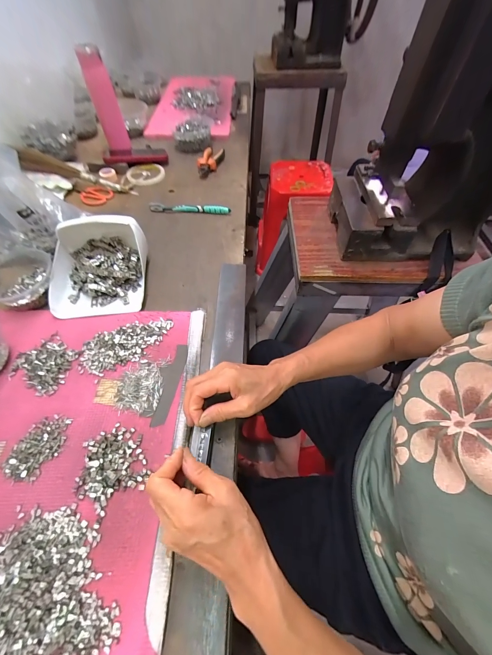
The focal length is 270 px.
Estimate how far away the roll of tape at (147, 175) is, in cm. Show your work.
Edges: (126, 177), (165, 173)
Real size across the line of sight ≈ 10.5 cm
Size in pixels = √((165 − 126)² + (177 − 173)²) = 39 px
Depth = focal length × real size ÷ size in pixels = 270 × 10.5 ÷ 39 = 72.7 cm
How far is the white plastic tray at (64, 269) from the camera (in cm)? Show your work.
Edges: (96, 215), (96, 316)
Real size across the line of sight ≈ 17.6 cm
Size in pixels = 316 − 215 = 101 px
Depth = focal length × real size ÷ size in pixels = 270 × 17.6 ÷ 101 = 47.0 cm
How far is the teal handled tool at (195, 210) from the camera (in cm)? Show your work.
Edges: (149, 207), (231, 210)
Real size across the line of sight ≈ 19.0 cm
Size in pixels = √((231 − 149)² + (210 − 207)²) = 82 px
Depth = focal length × real size ÷ size in pixels = 270 × 19.0 ÷ 82 = 62.6 cm
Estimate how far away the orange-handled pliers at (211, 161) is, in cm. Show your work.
Edges: (223, 148), (201, 178)
Real size across the line of sight ≈ 10.6 cm
Size in pixels = √((223 − 201)² + (178 − 148)²) = 37 px
Depth = focal length × real size ÷ size in pixels = 270 × 10.6 ÷ 37 = 77.4 cm
